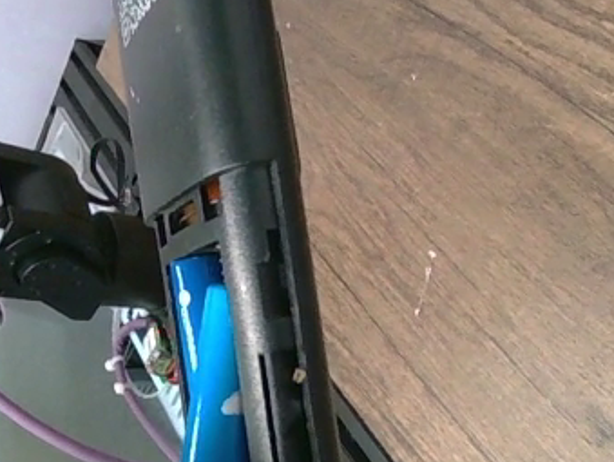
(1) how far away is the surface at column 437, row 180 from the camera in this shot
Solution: 13.9 inches.
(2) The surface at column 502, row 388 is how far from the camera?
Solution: 12.2 inches.
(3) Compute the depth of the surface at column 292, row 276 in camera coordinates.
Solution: 3.4 inches.
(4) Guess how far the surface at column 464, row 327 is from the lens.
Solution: 13.0 inches.
